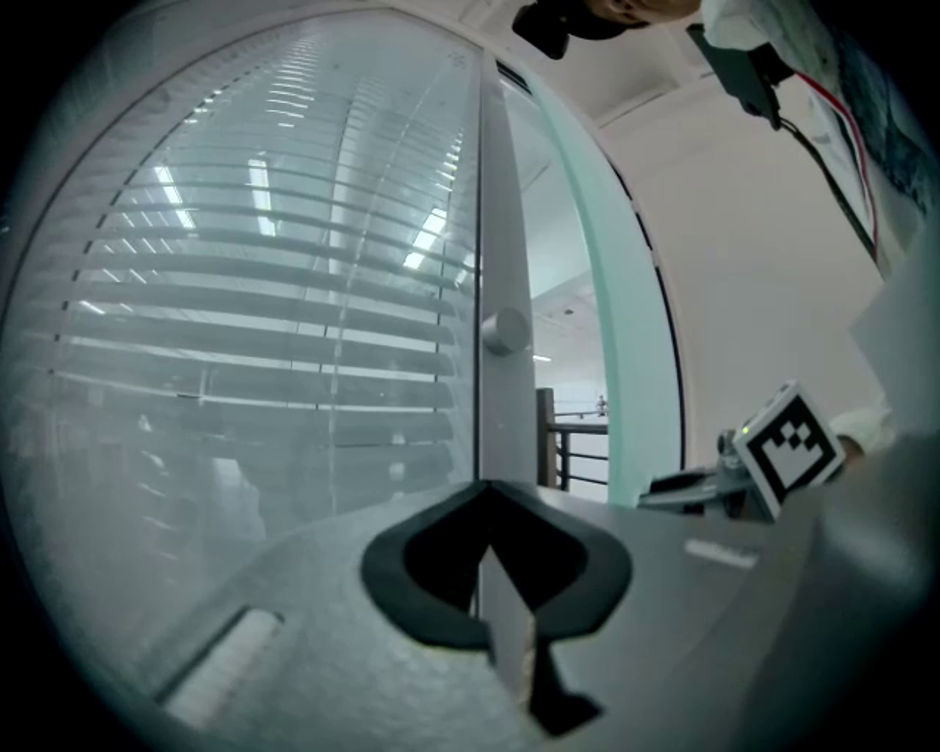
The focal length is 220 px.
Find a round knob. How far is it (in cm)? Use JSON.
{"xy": [504, 331], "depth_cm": 13.4}
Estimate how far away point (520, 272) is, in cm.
15.5
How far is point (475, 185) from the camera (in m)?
0.158
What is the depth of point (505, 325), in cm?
13.6
